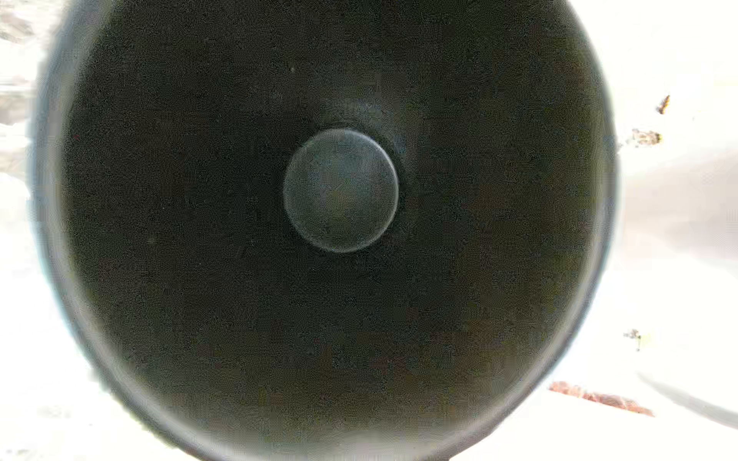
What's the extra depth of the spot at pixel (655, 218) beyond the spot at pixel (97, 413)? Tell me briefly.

2.8 inches farther.

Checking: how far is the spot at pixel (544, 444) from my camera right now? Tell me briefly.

Depth: 7.6 inches.

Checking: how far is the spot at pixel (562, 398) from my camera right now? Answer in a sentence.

It's 7.5 inches away.

